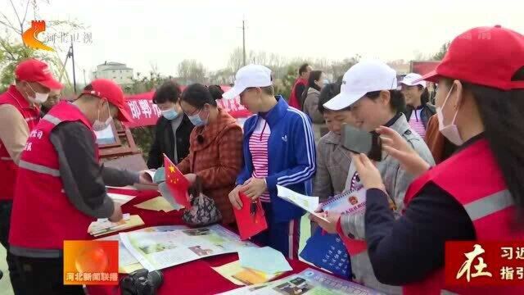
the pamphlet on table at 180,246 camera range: 2.07 m
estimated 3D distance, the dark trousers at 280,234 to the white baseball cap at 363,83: 0.91 m
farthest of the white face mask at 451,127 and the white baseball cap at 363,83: the white baseball cap
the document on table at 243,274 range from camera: 1.85 m
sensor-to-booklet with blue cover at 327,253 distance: 1.88 m
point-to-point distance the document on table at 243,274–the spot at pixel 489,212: 0.90 m
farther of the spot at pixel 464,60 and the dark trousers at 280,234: the dark trousers at 280,234
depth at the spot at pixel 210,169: 2.45 m
